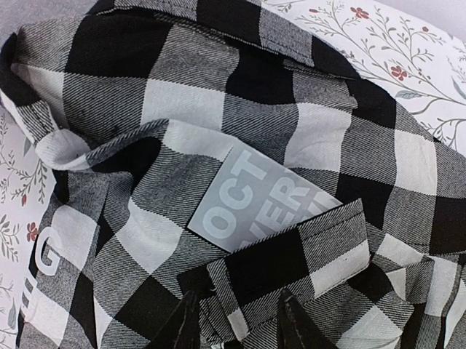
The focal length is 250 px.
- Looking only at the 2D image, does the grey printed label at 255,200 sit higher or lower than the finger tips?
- higher
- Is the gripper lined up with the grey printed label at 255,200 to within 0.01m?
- nope
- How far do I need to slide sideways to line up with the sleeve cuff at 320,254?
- 0.042m to the right
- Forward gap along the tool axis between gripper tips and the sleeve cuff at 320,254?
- 0.024m
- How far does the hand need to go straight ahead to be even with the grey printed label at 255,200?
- 0.039m
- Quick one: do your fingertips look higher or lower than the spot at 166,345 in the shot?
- higher
